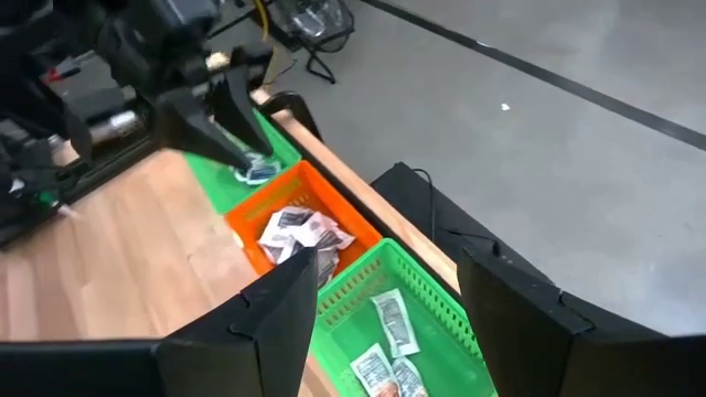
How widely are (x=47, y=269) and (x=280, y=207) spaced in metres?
0.34

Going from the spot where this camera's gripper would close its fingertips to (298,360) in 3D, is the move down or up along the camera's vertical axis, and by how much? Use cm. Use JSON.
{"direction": "down", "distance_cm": 1.9}

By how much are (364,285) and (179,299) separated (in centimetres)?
22.6

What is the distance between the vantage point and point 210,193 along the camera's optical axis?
43.5 centimetres

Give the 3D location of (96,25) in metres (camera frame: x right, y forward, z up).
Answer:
(-0.204, 0.274, 0.134)

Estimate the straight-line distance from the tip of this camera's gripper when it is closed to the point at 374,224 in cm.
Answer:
30.4

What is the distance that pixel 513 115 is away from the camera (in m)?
1.58

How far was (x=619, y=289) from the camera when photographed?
1080 mm

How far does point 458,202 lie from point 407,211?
0.62 meters

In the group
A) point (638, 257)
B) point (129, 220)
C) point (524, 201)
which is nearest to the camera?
point (129, 220)

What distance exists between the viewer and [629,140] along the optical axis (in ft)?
4.51

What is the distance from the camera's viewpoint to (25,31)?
0.924ft

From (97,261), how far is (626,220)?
1444mm

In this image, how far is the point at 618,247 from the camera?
1154mm

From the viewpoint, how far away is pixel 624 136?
139.2 cm

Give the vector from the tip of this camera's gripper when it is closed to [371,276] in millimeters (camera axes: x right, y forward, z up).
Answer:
(0, 233, -56)

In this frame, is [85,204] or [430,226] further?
[430,226]

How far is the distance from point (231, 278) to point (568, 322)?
40.3cm

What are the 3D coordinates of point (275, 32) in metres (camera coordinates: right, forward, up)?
(-0.585, 2.464, 1.149)

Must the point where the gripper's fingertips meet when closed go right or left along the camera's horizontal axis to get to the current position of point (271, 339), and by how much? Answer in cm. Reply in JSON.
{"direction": "left", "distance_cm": 2.7}

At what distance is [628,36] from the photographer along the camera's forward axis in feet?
5.62

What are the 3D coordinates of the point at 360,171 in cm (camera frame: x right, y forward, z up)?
(0.2, 158.2, 11.9)

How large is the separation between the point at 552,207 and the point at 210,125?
50.96 inches

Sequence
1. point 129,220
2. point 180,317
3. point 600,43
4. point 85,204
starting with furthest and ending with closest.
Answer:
point 600,43, point 85,204, point 129,220, point 180,317

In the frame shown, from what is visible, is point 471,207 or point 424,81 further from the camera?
point 424,81

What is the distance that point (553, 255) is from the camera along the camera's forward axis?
46.68 inches

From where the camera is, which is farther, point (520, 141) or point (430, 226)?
point (520, 141)
